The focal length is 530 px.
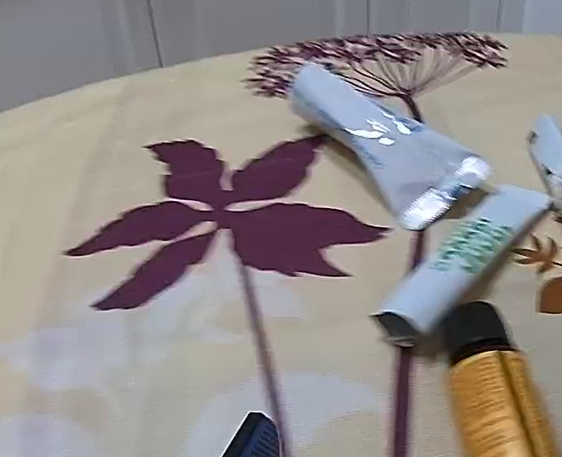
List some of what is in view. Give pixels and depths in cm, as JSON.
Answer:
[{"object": "orange-label bottle", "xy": [507, 441], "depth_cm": 10.7}]

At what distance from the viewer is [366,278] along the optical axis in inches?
7.12

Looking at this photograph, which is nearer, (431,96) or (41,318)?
(41,318)

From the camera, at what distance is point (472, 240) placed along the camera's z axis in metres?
0.17

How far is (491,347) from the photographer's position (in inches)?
5.11

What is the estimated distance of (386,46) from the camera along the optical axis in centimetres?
33.1

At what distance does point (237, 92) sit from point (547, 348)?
0.756 feet

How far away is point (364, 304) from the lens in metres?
0.17

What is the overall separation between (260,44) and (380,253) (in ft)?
3.12

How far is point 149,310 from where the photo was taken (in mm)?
188

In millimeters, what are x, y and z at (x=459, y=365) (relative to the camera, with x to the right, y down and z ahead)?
(46, 36, 129)

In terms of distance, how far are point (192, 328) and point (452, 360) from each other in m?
0.09

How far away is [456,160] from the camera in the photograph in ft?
0.66

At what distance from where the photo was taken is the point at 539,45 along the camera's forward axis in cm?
31.8

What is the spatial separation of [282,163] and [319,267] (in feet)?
0.24

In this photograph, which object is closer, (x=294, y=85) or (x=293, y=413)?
(x=293, y=413)

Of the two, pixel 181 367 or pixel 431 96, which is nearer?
pixel 181 367

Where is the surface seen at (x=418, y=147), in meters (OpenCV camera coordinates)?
(0.054, -0.033, 0.205)
